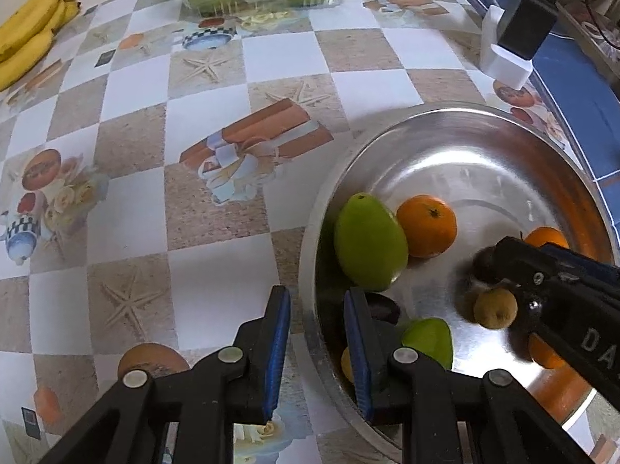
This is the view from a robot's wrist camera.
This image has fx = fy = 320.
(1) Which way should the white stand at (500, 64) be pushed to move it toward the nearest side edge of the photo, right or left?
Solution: right
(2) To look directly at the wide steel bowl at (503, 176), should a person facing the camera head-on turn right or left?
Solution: left
